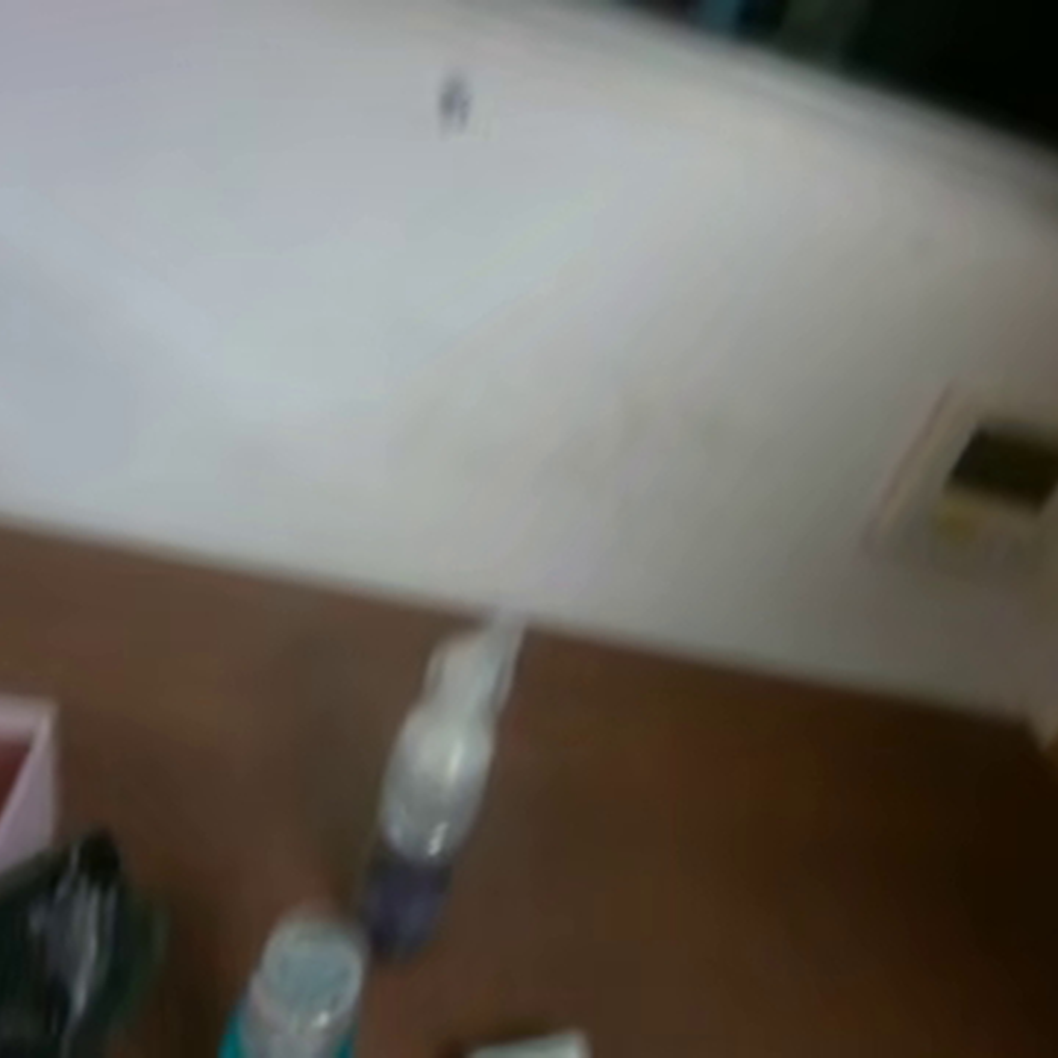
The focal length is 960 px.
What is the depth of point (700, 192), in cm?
52.1
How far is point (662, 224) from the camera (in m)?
0.531
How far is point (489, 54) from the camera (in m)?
0.479
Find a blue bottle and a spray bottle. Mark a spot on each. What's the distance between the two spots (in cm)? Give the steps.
Blue bottle: at (304, 985), depth ≈ 26.5 cm
Spray bottle: at (439, 762), depth ≈ 40.1 cm
Gap across the image ≈ 3.4 cm
Depth gap = 40.1 - 26.5 = 13.6 cm
Distance = sqrt(gap across the image^2 + depth gap^2) = sqrt(3.4^2 + 13.6^2) = 14.0 cm
